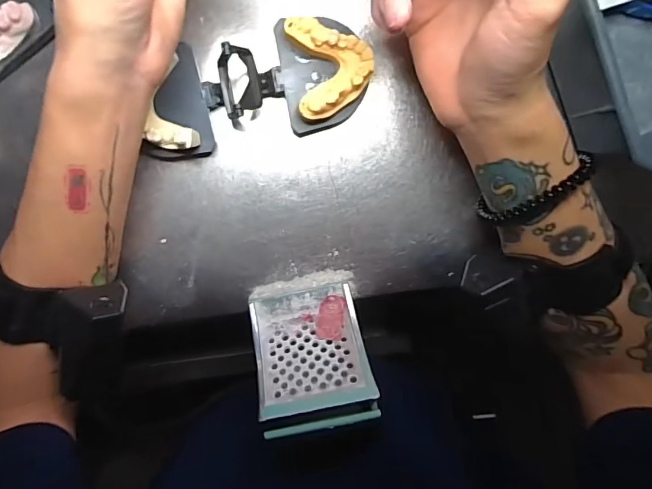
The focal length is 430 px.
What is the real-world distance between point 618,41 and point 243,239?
29.5 centimetres

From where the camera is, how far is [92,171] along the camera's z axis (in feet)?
0.739

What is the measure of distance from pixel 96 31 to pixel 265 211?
0.504 feet

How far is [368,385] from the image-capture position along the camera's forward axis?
0.907ft

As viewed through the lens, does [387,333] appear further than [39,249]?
Yes

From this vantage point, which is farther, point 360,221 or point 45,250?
point 360,221

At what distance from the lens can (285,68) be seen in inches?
11.18

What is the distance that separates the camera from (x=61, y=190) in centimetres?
22.2

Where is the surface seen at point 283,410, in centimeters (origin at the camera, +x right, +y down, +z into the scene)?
(-2.7, 10.2, 26.6)

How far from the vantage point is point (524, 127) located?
0.233 m

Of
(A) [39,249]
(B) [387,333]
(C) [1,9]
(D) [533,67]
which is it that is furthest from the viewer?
(B) [387,333]

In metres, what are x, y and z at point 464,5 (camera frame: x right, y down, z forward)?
(0.071, -0.124, 0.230)

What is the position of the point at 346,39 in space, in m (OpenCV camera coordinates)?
(0.012, -0.126, 0.269)

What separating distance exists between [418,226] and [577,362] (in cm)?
14.1

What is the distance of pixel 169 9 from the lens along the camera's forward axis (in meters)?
0.224

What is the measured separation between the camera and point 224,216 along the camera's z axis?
0.309 meters

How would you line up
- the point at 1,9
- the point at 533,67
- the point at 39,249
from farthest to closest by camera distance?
the point at 1,9, the point at 39,249, the point at 533,67

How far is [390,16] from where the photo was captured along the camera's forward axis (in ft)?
0.698

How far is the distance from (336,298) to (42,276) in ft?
0.615

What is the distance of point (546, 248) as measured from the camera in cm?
27.3

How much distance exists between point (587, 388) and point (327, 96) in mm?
261

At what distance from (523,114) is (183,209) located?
8.73 inches

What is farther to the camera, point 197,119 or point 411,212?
point 411,212
